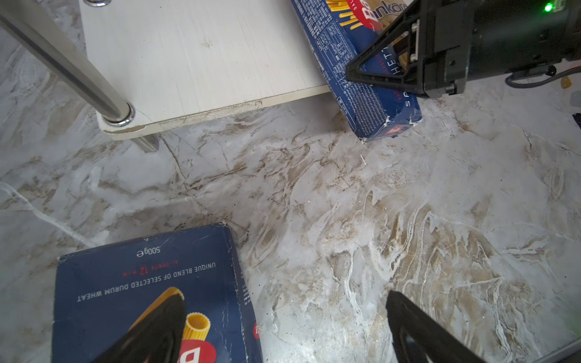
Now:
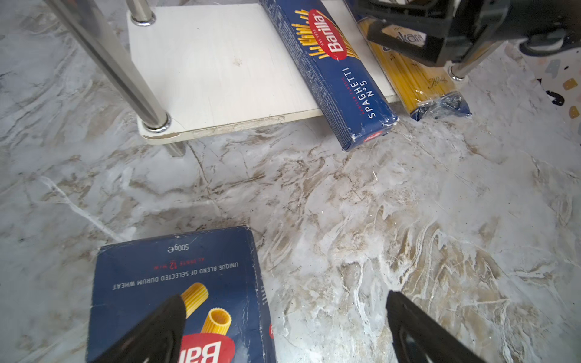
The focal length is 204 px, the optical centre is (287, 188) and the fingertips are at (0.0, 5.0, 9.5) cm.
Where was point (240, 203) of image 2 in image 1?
[221, 197]
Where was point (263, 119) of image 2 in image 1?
[238, 105]
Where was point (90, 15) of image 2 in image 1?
out of view
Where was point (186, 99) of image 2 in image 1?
[151, 87]
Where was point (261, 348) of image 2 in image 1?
[243, 350]
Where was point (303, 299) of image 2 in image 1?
[292, 293]
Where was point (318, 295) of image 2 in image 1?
[307, 288]
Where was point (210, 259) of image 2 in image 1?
[185, 261]
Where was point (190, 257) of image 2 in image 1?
[162, 260]
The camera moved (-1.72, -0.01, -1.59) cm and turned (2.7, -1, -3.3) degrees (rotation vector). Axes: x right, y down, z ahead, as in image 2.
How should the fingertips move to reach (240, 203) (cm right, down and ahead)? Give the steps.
In image 1: (221, 197)
Lens distortion: small
Without the rotation = (221, 197) rotated by (-2.7, 1, 3.3) degrees = (224, 203)
Shift in x = 224 − 240 = -16 px
Pixels from centre = 224 − 287 = -63 px
Depth = (focal length × move right − pixels from centre × move ahead) / shift = (204 × (-1.72) − (-63) × (-1.59)) / (-16) = (-350.88 − 100.17) / (-16) = -451.05 / (-16) = 28.2 cm
Right of the camera ≈ -6.4 cm
Down from the camera ≈ 1.9 cm
Offset = (right, down, depth) − fingertips = (-6.4, 1.9, 28.2) − (0.0, 5.0, 9.5) = (-6.4, -3.1, 18.7) cm
Between the fingers? no
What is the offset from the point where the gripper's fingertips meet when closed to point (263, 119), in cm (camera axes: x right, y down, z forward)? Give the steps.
In image 1: (238, 105)
Lens distortion: small
Without the rotation = (238, 105) rotated by (-2.7, 1, 3.3) degrees = (247, 114)
Shift in x = 247 − 263 = -16 px
Pixels from centre = 247 − 287 = -40 px
Depth = (focal length × move right − pixels from centre × move ahead) / shift = (204 × (-1.72) − (-40) × (-1.59)) / (-16) = (-350.88 − 63.6) / (-16) = -414.48 / (-16) = 25.9 cm
Right of the camera ≈ -3.1 cm
Down from the camera ≈ -8.2 cm
Offset = (right, down, depth) − fingertips = (-3.1, -8.2, 25.9) − (0.0, 5.0, 9.5) = (-3.1, -13.2, 16.4) cm
Between the fingers? no
